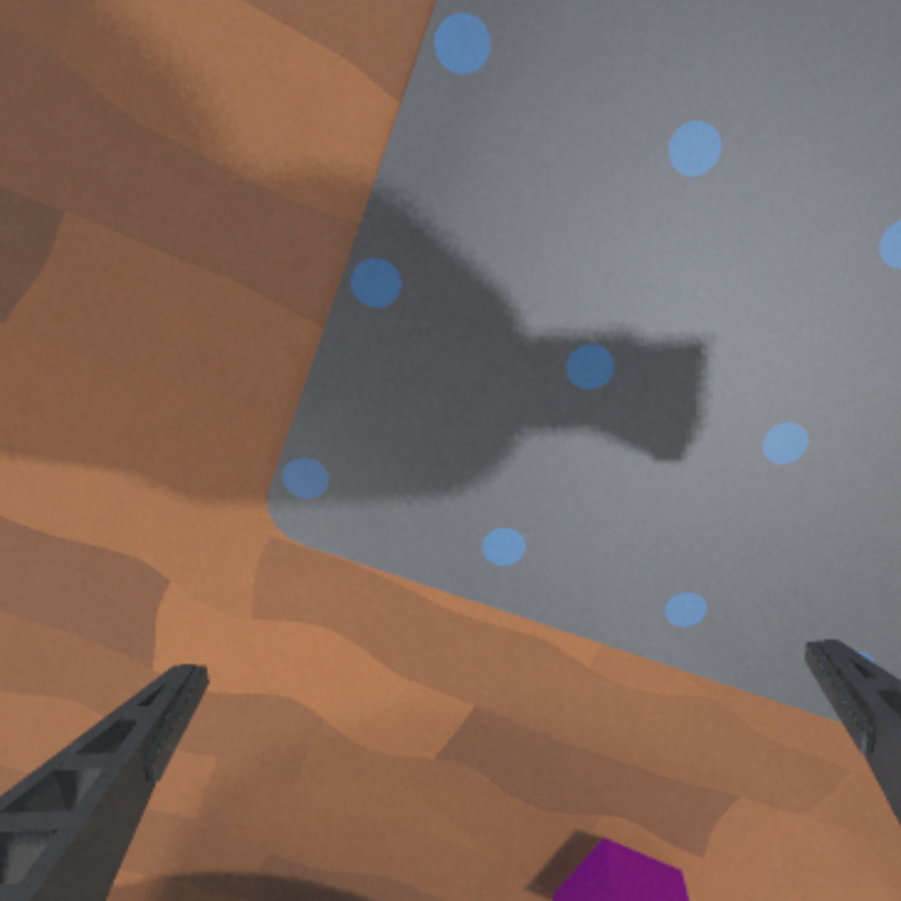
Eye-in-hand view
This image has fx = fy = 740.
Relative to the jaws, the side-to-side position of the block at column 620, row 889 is 0.035 m right.
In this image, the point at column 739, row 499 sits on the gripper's right.
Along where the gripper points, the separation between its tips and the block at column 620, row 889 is 0.045 m.
